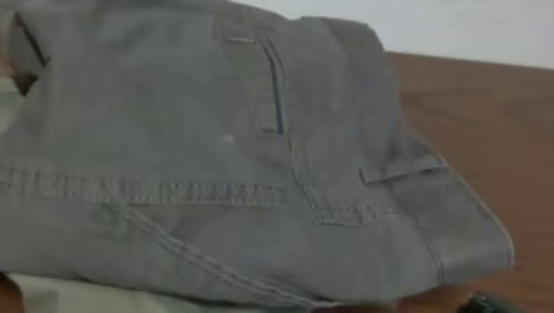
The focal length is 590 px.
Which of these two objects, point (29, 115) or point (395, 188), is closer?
point (29, 115)

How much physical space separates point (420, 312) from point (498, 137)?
0.747 feet

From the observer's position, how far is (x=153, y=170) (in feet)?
0.811

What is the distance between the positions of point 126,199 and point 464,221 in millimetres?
160

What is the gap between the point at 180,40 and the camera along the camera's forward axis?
313mm

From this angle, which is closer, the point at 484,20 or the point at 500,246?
the point at 500,246

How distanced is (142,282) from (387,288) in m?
0.109

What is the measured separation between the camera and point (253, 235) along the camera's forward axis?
260 mm

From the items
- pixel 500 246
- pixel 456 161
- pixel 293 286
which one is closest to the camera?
pixel 293 286

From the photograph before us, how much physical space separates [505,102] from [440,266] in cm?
33.6

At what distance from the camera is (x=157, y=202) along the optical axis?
0.247 m

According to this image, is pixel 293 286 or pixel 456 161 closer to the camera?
pixel 293 286

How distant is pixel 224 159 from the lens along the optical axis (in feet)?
0.863

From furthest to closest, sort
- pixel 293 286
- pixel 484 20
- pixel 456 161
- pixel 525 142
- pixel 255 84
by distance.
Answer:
pixel 484 20, pixel 525 142, pixel 456 161, pixel 255 84, pixel 293 286

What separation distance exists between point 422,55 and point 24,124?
476 millimetres

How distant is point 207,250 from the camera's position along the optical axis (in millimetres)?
255

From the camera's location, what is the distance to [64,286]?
0.805 feet

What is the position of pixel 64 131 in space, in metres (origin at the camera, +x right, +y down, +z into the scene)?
(-0.089, -0.010, 0.237)

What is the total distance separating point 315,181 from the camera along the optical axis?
0.304 meters

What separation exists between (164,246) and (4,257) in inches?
2.71

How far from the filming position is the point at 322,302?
0.273 metres

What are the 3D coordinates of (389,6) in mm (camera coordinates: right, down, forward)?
(109, -149, 603)

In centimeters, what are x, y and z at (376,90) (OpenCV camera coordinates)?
(6.0, -4.2, 38.0)
